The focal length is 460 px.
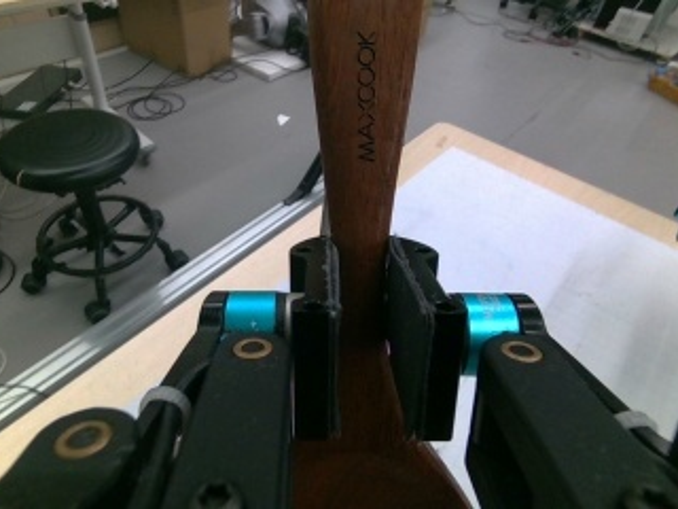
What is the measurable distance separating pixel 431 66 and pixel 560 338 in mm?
2482

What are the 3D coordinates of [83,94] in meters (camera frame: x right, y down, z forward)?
(-1.158, -0.725, 2.015)

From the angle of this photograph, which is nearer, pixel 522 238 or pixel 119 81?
pixel 522 238

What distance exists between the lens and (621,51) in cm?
321.0

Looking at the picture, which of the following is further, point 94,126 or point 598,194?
point 94,126

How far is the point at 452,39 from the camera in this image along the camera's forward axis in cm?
307.0

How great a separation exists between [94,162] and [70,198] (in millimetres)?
646

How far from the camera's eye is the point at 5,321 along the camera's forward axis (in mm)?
1179

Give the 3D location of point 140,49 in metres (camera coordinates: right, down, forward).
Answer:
(-1.051, -1.083, 2.372)

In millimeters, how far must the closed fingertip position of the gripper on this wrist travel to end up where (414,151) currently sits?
734

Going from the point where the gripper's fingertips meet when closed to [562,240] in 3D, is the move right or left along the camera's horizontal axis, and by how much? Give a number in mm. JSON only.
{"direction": "right", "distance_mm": 316}

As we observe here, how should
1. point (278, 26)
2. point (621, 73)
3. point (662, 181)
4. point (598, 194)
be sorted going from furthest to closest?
point (621, 73)
point (278, 26)
point (662, 181)
point (598, 194)

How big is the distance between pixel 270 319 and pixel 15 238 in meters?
1.644

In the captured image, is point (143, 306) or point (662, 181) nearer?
point (143, 306)

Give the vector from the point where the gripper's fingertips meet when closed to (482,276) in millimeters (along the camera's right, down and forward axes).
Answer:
(180, 21, 489)

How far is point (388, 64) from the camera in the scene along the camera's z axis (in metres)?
0.087

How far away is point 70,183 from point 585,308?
1.014m

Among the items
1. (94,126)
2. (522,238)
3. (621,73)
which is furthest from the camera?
(621,73)

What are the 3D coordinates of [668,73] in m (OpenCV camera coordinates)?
(1.951, -1.076, 2.812)

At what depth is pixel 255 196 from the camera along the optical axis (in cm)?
166.5

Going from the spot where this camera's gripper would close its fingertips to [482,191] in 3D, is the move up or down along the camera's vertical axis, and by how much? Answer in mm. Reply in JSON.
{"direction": "up", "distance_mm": 106}

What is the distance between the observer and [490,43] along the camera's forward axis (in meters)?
3.073

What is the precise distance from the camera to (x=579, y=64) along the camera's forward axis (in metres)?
2.965

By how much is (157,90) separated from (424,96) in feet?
4.403

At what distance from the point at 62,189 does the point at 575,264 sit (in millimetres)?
1013

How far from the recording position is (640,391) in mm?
507

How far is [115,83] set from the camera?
84.11 inches
